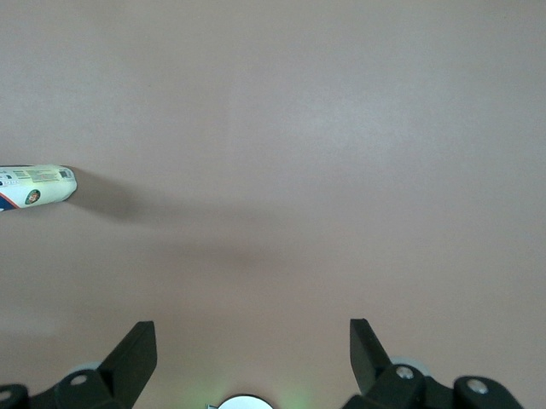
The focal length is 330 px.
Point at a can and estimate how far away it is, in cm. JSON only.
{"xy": [27, 185], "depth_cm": 53.7}
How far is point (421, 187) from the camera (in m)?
0.62
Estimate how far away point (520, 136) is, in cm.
59.7
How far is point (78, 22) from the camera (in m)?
0.61
